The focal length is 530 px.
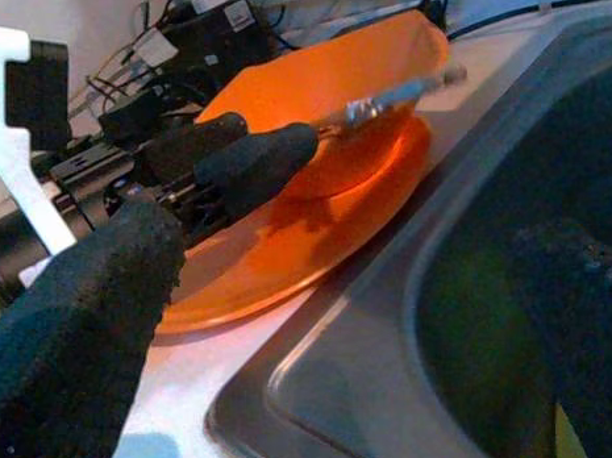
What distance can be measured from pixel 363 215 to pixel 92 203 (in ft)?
0.46

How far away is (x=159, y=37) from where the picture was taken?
68.8 centimetres

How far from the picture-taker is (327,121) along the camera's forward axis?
0.27 meters

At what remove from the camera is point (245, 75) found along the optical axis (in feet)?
1.34

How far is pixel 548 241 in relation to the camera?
9.0 cm

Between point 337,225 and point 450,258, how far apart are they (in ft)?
0.21

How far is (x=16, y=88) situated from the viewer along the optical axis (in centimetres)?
17.7

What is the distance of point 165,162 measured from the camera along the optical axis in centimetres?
24.2

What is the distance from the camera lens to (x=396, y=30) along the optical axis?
357 mm

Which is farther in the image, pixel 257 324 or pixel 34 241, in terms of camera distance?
pixel 257 324

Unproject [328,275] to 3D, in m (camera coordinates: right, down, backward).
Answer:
(0.011, 0.023, -0.269)

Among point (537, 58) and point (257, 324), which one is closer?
point (257, 324)

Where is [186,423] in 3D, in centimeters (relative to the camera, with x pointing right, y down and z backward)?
(-5.2, 8.3, -23.1)

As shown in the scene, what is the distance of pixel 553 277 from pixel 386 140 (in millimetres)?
223

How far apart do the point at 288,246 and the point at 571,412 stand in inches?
8.86

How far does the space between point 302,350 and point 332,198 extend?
0.12m

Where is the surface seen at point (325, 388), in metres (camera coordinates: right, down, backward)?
(0.008, 0.063, -0.212)

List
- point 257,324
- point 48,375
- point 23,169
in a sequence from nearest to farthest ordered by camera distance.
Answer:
point 48,375 < point 23,169 < point 257,324

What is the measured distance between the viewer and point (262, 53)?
70.1 centimetres

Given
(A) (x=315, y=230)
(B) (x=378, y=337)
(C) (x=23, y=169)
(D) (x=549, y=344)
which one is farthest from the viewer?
(A) (x=315, y=230)

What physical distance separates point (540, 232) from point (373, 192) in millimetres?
212

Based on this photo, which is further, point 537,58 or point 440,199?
point 537,58

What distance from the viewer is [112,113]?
1.799ft
